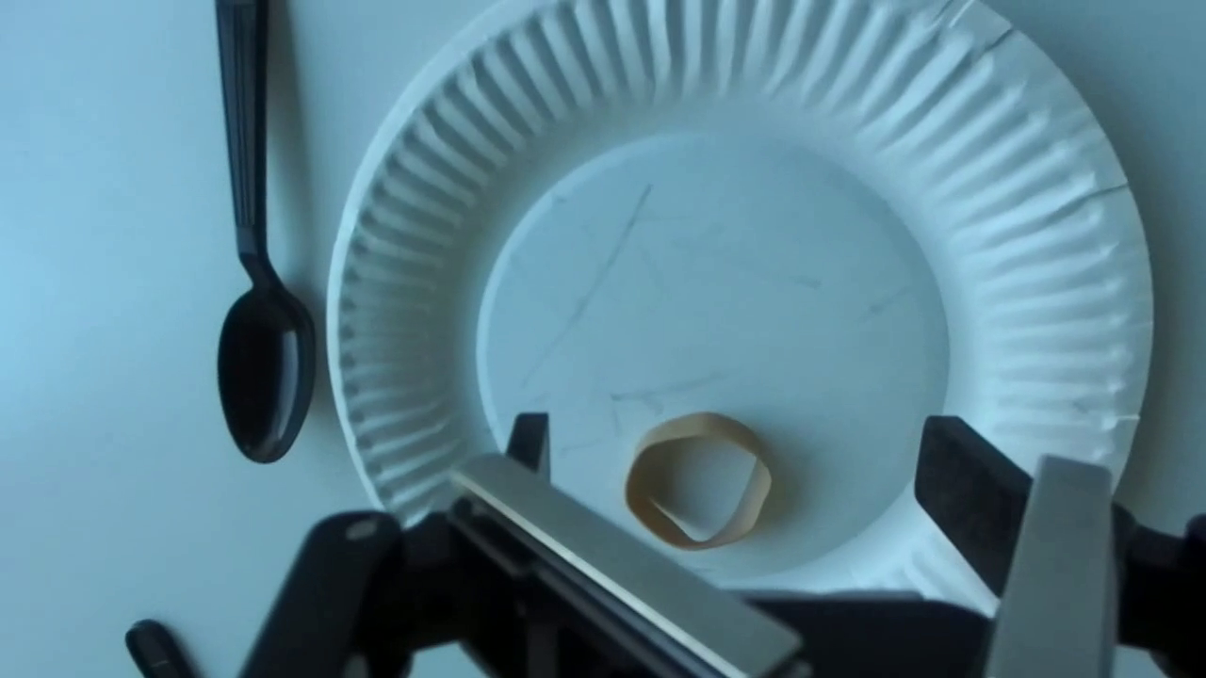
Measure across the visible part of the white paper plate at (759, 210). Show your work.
Physical span ≈ 22.1 cm
Edge pixels: (337, 248), (1151, 320)
Apparent span = sqrt((1151 - 337)^2 + (320 - 248)^2) = 817 px
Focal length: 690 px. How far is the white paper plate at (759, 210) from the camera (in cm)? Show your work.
Depth = focal length * physical span / apparent span = 690 * 22.1 / 817 = 18.7 cm
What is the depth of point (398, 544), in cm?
10.2
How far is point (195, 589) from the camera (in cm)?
27.1
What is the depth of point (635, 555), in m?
0.093
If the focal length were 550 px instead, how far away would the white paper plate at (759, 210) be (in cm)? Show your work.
Depth = focal length * physical span / apparent span = 550 * 22.1 / 817 = 14.9 cm
